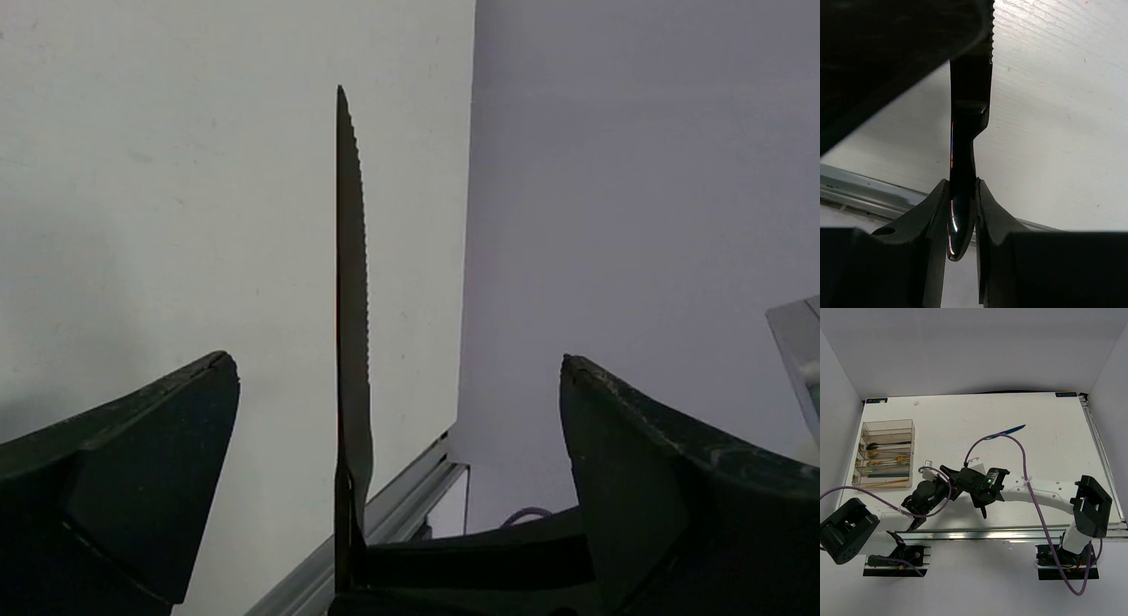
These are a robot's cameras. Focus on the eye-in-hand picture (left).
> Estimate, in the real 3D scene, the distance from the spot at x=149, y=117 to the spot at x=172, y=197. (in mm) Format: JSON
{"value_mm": 30}
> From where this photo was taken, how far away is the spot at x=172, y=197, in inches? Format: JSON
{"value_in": 8.8}
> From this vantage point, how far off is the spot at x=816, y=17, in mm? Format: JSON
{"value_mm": 656}
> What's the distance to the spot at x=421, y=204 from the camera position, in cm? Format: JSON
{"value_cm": 53.6}
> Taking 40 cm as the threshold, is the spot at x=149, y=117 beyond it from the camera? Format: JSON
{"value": false}
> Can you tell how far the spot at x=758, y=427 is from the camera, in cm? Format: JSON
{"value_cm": 67.4}
